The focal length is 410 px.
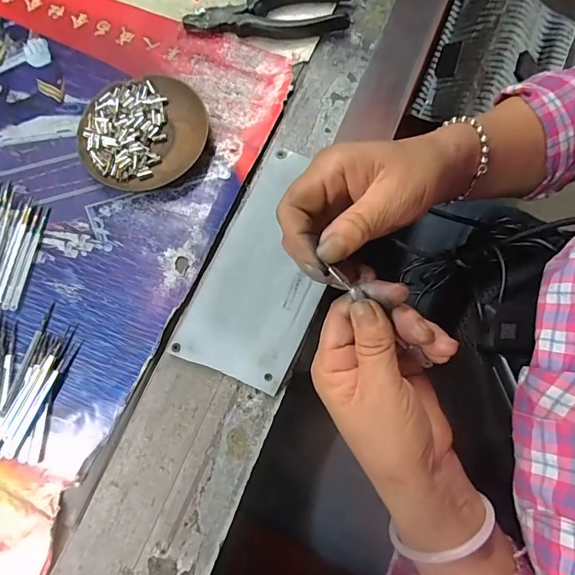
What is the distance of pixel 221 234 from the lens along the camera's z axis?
0.35 meters

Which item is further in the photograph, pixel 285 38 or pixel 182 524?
pixel 285 38

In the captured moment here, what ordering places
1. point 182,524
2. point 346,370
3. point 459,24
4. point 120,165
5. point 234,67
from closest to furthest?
point 346,370 < point 182,524 < point 120,165 < point 234,67 < point 459,24

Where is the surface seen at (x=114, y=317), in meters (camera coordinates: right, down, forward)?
(-0.143, 0.025, 0.341)

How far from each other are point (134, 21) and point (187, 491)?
44.1cm

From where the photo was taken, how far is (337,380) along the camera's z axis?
236mm

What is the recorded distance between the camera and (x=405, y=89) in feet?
1.29

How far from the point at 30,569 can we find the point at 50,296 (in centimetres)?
20.3

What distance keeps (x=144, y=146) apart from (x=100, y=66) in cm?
11.3

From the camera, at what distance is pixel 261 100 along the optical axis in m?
0.39

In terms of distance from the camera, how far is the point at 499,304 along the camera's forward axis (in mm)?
300

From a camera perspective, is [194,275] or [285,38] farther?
[285,38]

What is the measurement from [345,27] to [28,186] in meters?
0.33

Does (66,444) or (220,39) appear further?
(220,39)

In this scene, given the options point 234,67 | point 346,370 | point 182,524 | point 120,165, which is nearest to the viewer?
point 346,370

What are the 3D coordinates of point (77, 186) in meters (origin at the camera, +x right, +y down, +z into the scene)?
(-0.189, -0.091, 0.370)

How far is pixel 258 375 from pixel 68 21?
0.41 metres

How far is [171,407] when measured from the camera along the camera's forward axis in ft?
1.06

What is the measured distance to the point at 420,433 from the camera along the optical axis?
0.22 meters

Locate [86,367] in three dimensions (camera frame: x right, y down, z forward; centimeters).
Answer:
(-16.2, 6.5, 33.1)

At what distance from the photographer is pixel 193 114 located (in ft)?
1.25

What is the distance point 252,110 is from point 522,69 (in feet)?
3.28

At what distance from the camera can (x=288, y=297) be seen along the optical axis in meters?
0.34
